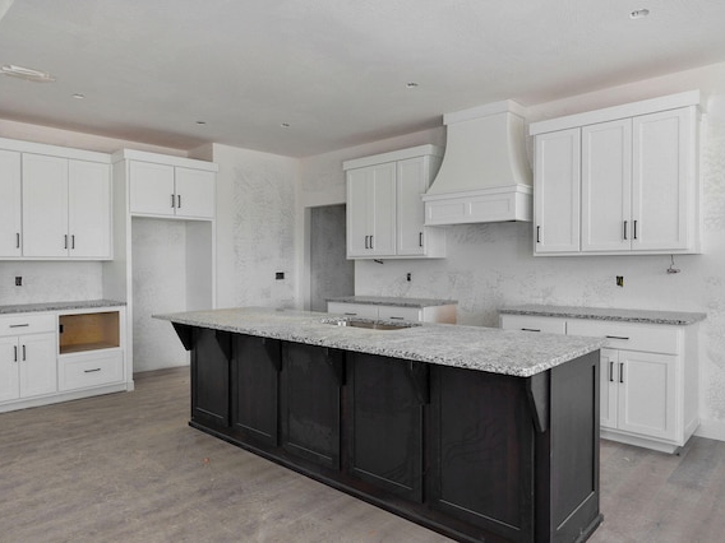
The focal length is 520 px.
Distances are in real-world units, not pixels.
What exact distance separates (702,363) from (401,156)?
3.11m

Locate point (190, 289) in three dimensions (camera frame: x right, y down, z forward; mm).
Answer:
(-2077, 224, 6190)

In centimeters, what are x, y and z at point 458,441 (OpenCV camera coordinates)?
(43, 77, 232)

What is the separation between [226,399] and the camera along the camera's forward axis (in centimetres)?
358

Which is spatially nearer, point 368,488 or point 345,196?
point 368,488

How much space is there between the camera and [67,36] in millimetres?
3086

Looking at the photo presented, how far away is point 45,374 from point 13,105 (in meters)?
2.38

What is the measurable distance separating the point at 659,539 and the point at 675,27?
2.81 m

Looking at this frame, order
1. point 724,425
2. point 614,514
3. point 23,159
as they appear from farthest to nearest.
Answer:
point 23,159 > point 724,425 > point 614,514

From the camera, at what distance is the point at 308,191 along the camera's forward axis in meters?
6.71

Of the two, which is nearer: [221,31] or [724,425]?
[221,31]

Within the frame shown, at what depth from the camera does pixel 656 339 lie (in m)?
3.39

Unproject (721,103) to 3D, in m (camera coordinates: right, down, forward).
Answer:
(2.54, -1.19, 3.70)

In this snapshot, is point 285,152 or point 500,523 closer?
point 500,523

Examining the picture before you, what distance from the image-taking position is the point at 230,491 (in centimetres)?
282

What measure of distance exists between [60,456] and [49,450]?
19cm

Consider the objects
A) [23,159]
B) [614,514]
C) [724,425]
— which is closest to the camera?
[614,514]

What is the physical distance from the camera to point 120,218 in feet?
16.8

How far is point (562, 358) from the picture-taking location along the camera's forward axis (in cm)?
205

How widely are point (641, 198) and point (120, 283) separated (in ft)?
15.4

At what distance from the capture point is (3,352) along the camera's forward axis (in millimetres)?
4307

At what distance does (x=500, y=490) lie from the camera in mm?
2192

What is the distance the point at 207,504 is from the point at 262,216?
4231 millimetres
